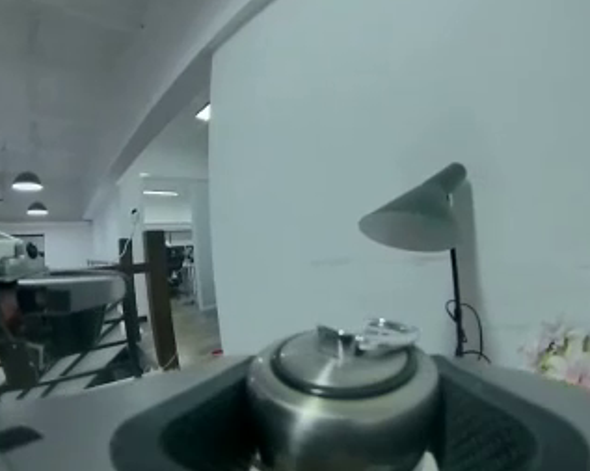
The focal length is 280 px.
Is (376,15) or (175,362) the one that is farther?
(175,362)

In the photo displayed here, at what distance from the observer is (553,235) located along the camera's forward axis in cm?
38.7

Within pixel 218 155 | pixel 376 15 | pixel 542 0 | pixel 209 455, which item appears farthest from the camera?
pixel 218 155

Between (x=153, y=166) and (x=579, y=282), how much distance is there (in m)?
5.338

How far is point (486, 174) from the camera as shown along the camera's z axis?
480mm

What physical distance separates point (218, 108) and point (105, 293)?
49.44 inches

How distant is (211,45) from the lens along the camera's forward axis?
130.8 cm

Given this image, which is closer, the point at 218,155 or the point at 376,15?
the point at 376,15

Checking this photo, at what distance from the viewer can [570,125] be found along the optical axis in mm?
345

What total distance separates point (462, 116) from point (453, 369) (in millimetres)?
609

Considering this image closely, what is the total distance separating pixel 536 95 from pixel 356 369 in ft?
2.065

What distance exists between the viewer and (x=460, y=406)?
0.072 m

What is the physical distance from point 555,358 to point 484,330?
215 mm

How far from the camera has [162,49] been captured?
1877 millimetres

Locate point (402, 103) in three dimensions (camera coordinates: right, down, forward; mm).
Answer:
(260, -329, 610)

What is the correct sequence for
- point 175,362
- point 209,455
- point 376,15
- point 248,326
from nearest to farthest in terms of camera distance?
point 209,455 < point 376,15 < point 248,326 < point 175,362

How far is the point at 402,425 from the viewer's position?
0.241 feet

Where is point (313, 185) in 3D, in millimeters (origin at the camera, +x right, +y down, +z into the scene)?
(55, -153, 841)

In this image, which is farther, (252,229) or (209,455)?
(252,229)

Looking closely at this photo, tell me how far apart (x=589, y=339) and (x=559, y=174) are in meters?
0.304

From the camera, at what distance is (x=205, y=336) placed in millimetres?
3424

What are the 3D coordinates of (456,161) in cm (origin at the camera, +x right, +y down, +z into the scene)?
(34.8, -16.1, 52.6)

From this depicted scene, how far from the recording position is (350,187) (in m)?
0.739
